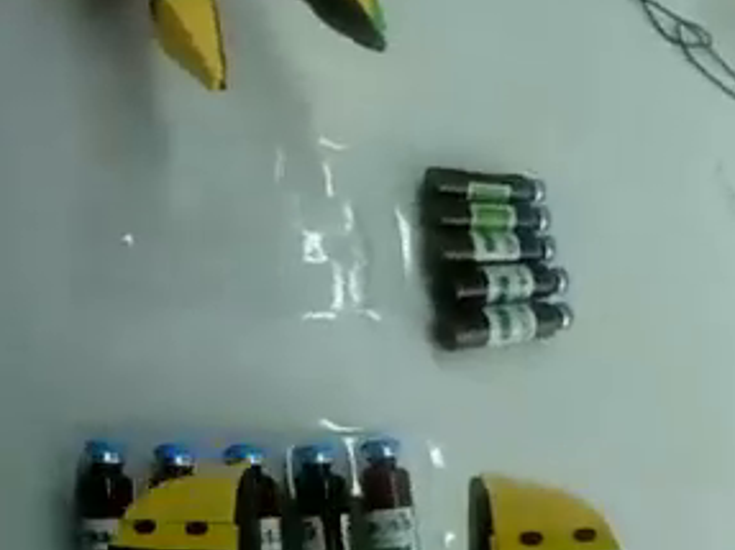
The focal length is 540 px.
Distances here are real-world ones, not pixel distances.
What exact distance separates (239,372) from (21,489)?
99 mm

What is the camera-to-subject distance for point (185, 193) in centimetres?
23.1

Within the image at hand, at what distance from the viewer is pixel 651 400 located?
0.26 m

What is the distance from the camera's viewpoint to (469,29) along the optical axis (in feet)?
1.18

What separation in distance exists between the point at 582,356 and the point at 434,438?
0.10 m

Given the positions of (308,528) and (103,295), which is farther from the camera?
(103,295)

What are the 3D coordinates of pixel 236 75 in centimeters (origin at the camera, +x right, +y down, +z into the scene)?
(-7.1, -10.5, 27.0)

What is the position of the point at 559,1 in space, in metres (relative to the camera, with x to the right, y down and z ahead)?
(0.179, -0.251, 0.435)

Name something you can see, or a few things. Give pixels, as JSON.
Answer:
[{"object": "clear plastic box", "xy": [334, 241]}]

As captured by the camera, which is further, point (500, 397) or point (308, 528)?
point (500, 397)

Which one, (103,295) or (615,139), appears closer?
(103,295)

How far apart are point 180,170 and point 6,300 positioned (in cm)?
9.9

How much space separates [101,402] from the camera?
0.597 ft

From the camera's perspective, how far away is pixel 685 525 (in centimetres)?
23.3

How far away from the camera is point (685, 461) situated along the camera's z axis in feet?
0.82

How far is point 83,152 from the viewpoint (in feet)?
0.73

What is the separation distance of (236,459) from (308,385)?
0.139 ft

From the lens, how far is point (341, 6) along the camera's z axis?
216 mm
